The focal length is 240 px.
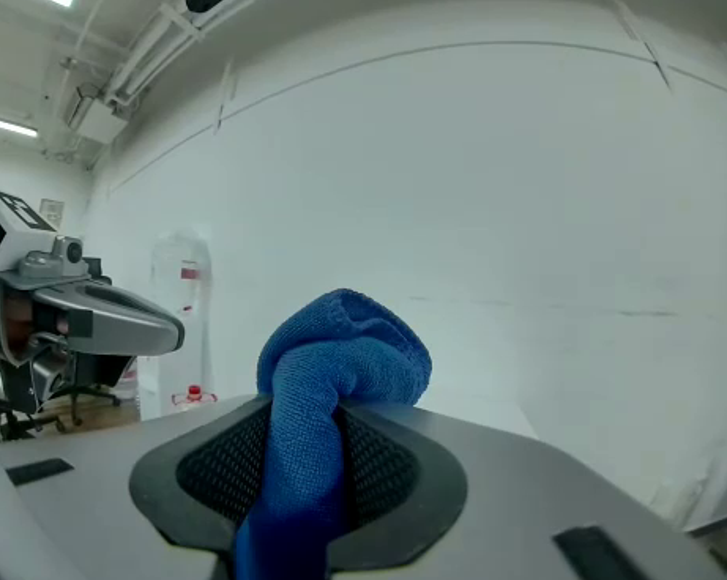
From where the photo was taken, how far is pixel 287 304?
0.988 m

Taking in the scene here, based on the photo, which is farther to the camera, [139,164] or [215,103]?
[139,164]

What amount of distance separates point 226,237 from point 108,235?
2.535 meters

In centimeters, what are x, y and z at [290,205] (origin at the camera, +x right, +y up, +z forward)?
(-31.6, 37.9, 98.5)

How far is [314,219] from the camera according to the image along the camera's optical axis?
3.091 feet

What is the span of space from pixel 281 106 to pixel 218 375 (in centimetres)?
156.0

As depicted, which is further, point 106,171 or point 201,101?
point 106,171

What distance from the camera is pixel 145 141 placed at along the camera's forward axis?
1579 mm

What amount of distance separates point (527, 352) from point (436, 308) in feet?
1.034

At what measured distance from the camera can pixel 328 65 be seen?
2.982 feet

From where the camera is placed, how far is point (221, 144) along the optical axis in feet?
3.838

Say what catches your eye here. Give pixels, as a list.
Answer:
- cloth (336, 353)

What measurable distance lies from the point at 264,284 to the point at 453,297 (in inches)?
31.30

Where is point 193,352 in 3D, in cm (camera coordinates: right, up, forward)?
(-95.6, -38.3, 113.0)

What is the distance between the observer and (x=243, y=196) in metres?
1.088

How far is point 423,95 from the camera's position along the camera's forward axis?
773mm

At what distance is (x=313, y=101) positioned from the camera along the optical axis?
0.944 m
